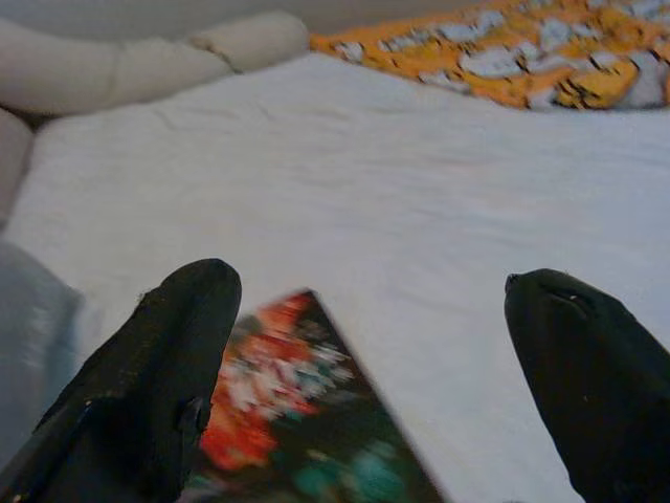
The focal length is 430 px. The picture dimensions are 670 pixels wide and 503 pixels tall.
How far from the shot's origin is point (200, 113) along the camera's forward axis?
0.840 meters

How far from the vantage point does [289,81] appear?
0.940 meters

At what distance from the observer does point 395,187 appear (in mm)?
532

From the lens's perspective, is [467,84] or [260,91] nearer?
[467,84]

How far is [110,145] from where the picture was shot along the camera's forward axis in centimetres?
77.6

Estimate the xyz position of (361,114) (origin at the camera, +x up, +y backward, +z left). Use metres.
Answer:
(0.240, -0.743, -0.042)

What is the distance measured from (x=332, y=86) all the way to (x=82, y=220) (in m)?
0.551

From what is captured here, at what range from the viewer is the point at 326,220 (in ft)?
1.603

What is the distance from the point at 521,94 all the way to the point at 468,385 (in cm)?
56.8

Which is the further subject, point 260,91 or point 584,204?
point 260,91

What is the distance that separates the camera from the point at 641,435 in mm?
62

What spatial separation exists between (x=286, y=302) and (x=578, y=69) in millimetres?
670

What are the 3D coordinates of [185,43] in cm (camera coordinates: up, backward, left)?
(50.8, -103.1, 36.8)

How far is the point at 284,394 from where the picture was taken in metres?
0.287

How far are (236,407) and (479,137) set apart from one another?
50.6 cm

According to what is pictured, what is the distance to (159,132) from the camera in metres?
0.794

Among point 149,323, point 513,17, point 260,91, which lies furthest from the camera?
point 513,17

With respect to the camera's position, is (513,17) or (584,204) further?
(513,17)

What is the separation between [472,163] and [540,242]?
0.583 ft

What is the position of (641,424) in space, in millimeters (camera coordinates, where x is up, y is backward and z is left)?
(-25, -62, -45)

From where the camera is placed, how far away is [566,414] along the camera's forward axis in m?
0.078

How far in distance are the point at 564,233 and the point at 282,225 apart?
0.298 meters

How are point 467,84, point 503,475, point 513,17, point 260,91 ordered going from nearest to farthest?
point 503,475, point 467,84, point 260,91, point 513,17
